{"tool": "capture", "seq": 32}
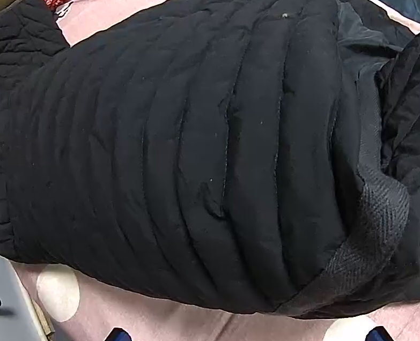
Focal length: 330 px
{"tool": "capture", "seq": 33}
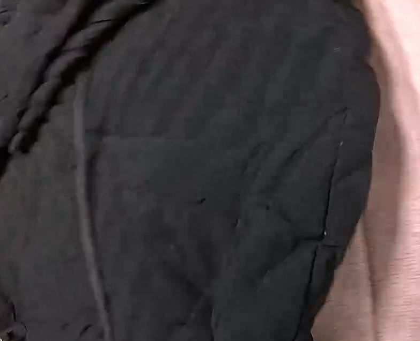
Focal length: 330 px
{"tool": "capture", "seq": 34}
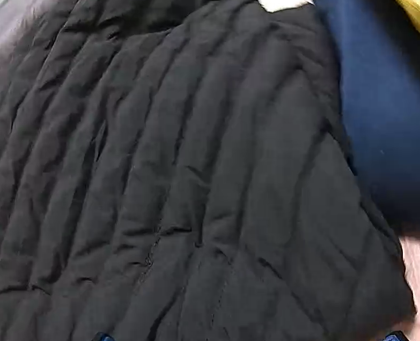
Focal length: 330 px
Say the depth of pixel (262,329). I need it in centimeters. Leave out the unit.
14.0
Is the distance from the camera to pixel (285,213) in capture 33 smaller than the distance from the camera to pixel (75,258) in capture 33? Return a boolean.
True
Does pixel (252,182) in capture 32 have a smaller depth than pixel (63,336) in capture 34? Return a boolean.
True
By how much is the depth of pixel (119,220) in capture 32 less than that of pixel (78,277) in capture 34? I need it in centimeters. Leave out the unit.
2.9
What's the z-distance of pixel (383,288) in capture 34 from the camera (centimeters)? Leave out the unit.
12.6
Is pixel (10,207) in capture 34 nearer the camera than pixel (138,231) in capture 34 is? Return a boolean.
False
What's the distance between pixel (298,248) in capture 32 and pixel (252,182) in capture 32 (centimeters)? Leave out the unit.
3.0
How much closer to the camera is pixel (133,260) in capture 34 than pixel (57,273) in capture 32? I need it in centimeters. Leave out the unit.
16.0
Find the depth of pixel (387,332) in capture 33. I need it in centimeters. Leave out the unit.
12.2
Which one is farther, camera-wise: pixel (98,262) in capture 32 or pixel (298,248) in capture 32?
pixel (98,262) in capture 32
